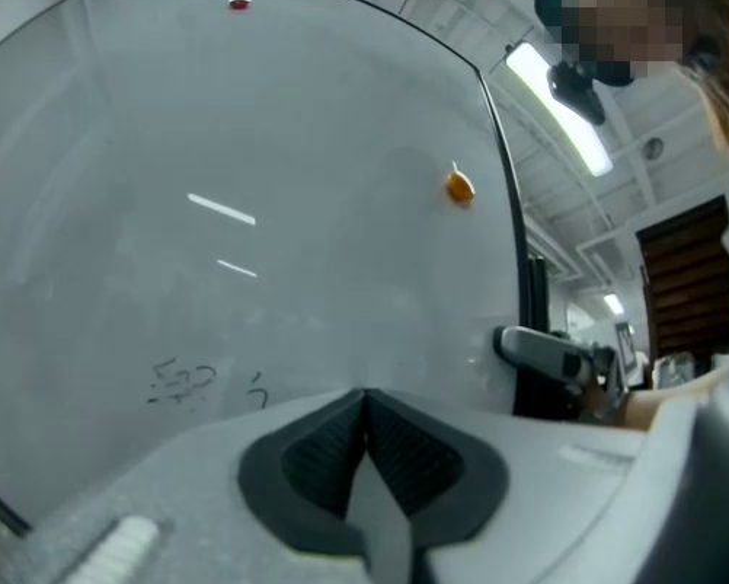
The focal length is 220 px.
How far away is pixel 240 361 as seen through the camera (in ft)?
0.320

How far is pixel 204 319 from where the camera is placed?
9.4 centimetres

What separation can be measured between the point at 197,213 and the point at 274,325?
0.254 ft

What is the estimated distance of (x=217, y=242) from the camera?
0.101m

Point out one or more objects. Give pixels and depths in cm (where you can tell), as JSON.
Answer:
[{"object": "board", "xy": [202, 204], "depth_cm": 9.8}, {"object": "magnet", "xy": [460, 185]}]

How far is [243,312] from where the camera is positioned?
0.101m

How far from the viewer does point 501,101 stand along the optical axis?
109.7 centimetres

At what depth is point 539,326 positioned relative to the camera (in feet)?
0.576

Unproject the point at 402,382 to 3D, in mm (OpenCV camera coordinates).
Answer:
(22, 52, 121)

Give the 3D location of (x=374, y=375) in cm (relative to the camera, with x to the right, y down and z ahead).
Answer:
(0.6, 4.5, 11.6)

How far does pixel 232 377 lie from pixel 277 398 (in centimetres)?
2.5

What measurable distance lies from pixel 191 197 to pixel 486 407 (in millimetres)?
240

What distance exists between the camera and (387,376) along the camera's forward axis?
11.8 centimetres

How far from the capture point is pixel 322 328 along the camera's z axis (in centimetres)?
10.8
